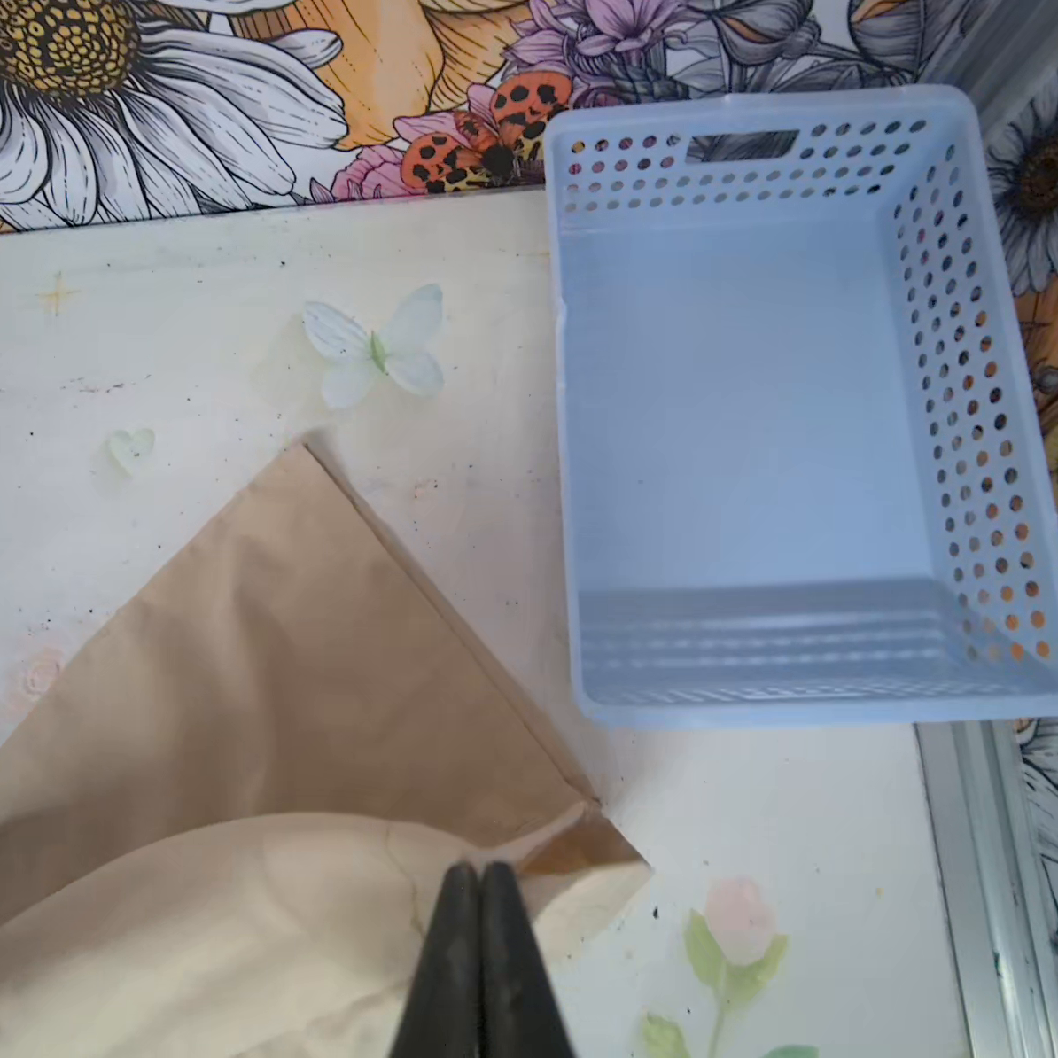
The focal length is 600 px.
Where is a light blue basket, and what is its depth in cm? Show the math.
Location: (960, 409)
Edge pixels: (798, 95), (830, 721)
Size in the image = sqrt((830 - 798)^2 + (721 - 95)^2) = 627 px
Physical size: about 33.9 cm
Distance = focal length * physical size / size in the image = 600 * 33.9 / 627 = 32.4 cm
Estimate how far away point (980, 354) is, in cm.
34.3
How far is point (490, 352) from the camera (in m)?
0.43
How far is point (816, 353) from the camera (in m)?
0.41
